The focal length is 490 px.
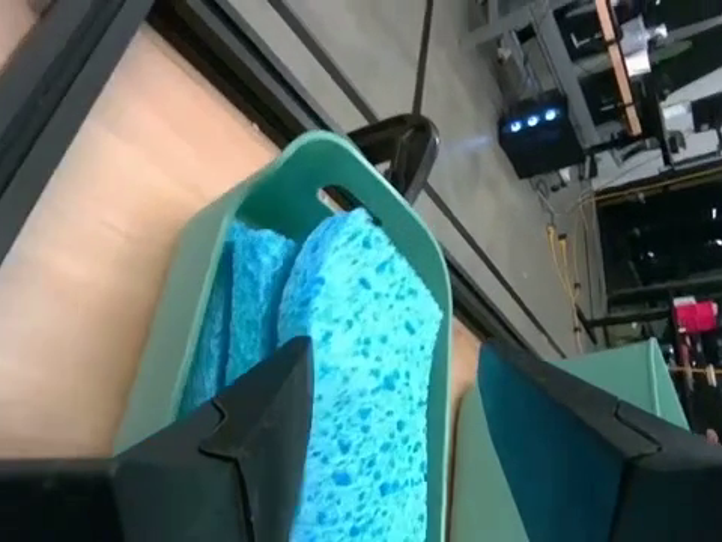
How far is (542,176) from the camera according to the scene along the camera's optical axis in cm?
448.1

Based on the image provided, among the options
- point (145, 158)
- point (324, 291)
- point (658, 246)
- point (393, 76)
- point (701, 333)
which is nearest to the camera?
point (324, 291)

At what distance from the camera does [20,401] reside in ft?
0.41

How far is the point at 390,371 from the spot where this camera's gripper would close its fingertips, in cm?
2.1

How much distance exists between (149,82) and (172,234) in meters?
0.06

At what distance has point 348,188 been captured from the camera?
0.18 metres

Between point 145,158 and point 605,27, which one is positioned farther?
point 605,27

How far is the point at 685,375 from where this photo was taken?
421.7cm

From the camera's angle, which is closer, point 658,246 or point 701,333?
point 701,333

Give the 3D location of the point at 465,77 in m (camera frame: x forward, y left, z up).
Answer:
(3.273, -0.699, 1.295)

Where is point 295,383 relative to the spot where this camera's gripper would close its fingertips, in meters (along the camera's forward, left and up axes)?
(-0.026, 0.021, 0.001)

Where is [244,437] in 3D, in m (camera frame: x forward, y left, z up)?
(0.061, 0.015, -0.021)

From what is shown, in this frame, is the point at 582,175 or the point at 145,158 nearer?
the point at 145,158

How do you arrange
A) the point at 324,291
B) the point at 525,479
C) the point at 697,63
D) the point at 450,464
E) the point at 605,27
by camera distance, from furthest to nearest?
the point at 697,63
the point at 605,27
the point at 450,464
the point at 324,291
the point at 525,479

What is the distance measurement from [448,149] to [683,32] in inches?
101.42

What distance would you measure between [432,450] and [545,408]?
0.375ft

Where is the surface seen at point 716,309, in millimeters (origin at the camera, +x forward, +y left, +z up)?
(4432, -3254, -351)

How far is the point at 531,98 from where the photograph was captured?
156.19 inches

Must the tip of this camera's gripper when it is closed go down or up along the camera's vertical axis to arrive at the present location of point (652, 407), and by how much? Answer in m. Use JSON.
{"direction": "down", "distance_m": 0.048}

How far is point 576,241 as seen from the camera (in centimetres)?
519.7

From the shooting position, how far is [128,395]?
0.15 m

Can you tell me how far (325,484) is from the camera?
11.2cm

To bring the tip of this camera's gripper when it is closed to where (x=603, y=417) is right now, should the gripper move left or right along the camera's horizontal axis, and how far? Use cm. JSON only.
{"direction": "right", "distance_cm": 2.4}

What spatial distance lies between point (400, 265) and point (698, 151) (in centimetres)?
506.4

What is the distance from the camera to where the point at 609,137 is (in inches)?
148.33

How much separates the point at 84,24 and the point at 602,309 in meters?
5.96

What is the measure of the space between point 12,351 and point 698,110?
4.57 meters
